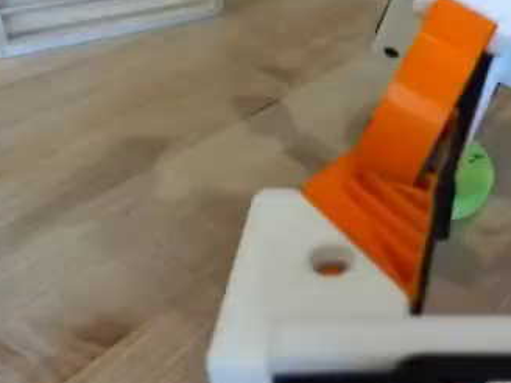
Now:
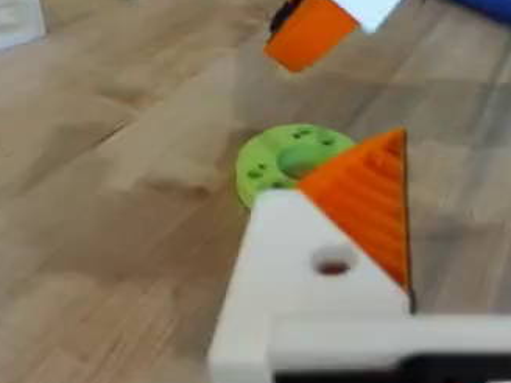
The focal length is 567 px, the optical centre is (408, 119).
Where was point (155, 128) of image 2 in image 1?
[303, 106]
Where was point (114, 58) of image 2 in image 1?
[275, 40]
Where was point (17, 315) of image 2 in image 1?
[179, 246]
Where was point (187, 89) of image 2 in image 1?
[334, 75]
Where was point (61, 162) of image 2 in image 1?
[224, 124]
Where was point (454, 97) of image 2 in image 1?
out of view
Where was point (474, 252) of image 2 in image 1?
out of view
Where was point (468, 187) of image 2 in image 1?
out of view
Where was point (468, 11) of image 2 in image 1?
out of view
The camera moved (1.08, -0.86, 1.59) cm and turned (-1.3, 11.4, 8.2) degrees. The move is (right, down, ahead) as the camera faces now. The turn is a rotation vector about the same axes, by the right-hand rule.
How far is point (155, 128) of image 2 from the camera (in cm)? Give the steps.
Match in image 1: (303, 106)
Lens distortion: small
With the camera's turn undone = (303, 106) rotated by (1.3, -11.4, -8.2) degrees = (179, 116)
Disparity in x = 179 - 155 = 24 px
Pixels from centre = 179 - 408 = -229 px
Depth = (focal length × move right - pixels from centre × move ahead) / disparity = (567 × 1.08 - (-229) × 1.59) / 24 = (612.36 - (-364.11)) / 24 = 976.47 / 24 = 40.7 cm
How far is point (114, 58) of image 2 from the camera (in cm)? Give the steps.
Match in image 1: (275, 40)
Lens distortion: small
With the camera's turn undone = (275, 40) rotated by (1.3, -11.4, -8.2) degrees = (136, 50)
Disparity in x = 136 - 114 = 22 px
Pixels from centre = 136 - 408 = -272 px
Depth = (focal length × move right - pixels from centre × move ahead) / disparity = (567 × 1.08 - (-272) × 1.59) / 22 = (612.36 - (-432.48)) / 22 = 1044.84 / 22 = 47.5 cm
